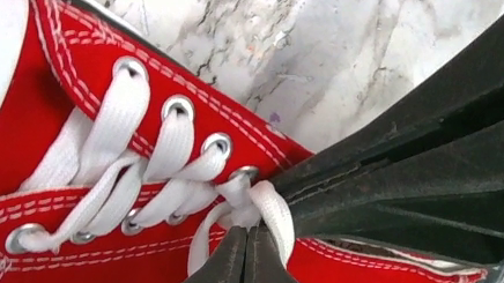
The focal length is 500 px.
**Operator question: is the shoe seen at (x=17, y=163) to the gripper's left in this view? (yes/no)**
yes

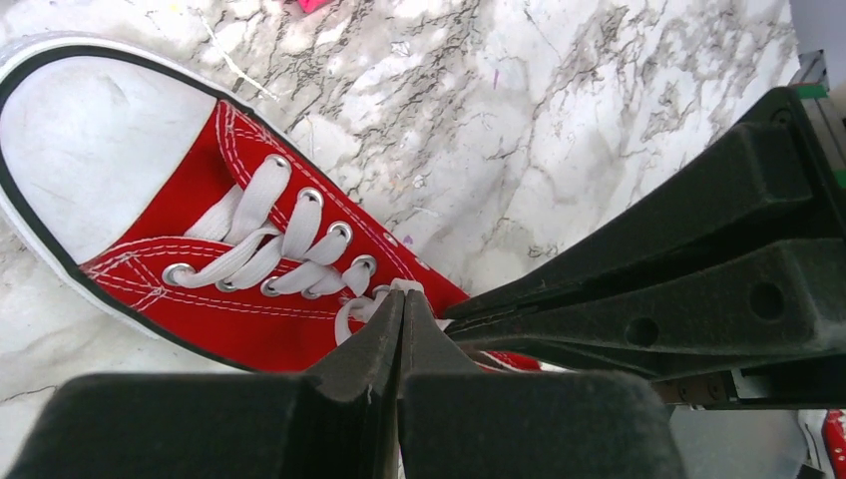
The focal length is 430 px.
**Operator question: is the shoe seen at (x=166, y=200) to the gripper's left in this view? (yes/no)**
yes

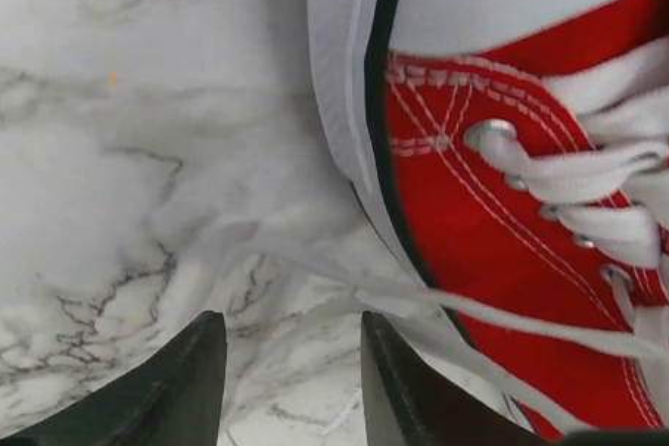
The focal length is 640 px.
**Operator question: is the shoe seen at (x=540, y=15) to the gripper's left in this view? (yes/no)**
no

